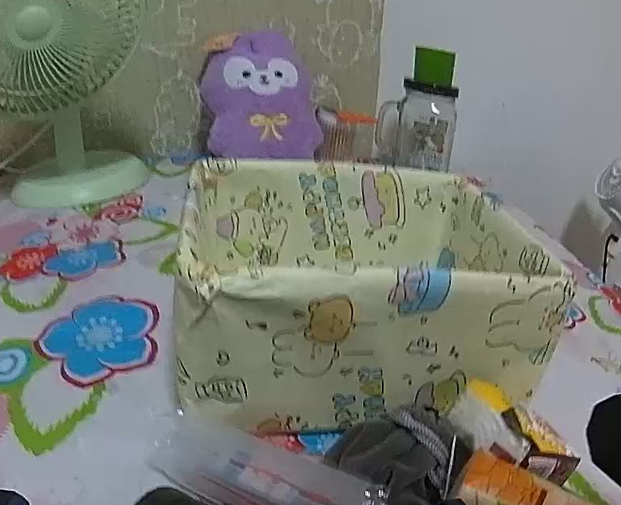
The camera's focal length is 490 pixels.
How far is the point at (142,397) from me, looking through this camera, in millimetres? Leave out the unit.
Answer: 252
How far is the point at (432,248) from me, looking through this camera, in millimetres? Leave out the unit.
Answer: 366
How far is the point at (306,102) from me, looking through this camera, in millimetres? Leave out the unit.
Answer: 600
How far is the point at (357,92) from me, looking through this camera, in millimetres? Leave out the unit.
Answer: 705
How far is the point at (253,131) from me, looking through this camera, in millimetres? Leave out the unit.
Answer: 562
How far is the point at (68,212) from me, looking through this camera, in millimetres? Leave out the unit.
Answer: 482
